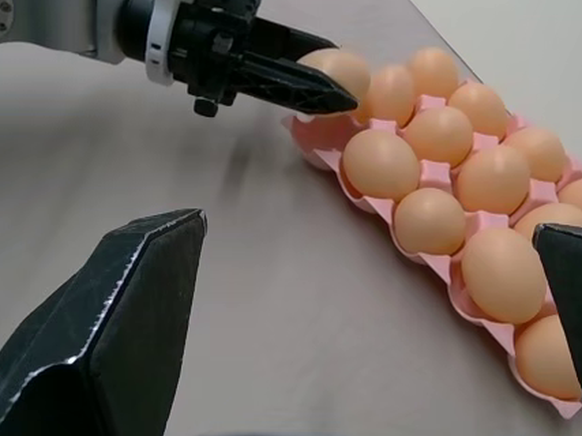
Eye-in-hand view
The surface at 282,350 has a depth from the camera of 27.3 cm.
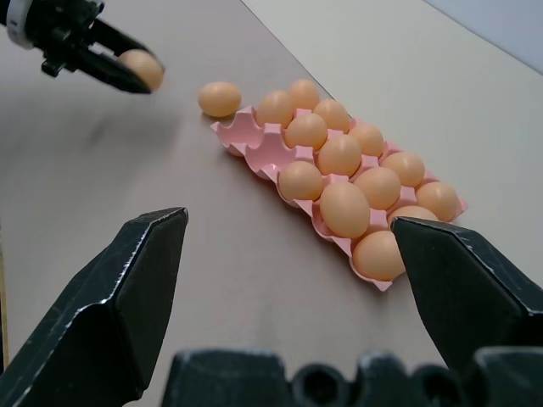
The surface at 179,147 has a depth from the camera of 35.2 cm.
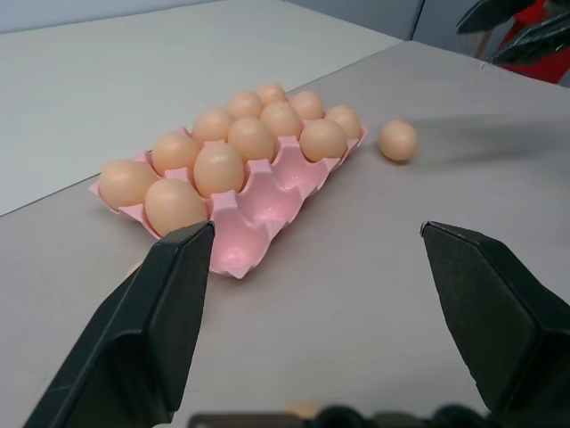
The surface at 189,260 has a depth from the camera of 7.9 cm.
